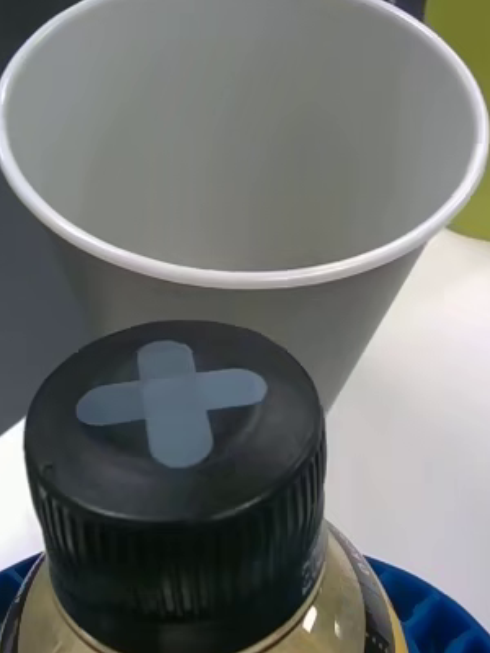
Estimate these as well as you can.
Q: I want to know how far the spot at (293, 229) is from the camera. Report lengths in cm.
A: About 45.1 centimetres.
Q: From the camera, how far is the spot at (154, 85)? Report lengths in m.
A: Its depth is about 0.363 metres.
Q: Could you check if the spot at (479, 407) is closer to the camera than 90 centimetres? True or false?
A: True
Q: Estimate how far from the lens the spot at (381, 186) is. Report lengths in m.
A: Its depth is about 0.368 metres.
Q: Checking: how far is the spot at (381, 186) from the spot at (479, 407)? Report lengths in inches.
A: It comes to 7.2 inches.
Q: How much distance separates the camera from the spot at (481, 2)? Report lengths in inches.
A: 16.2 inches.
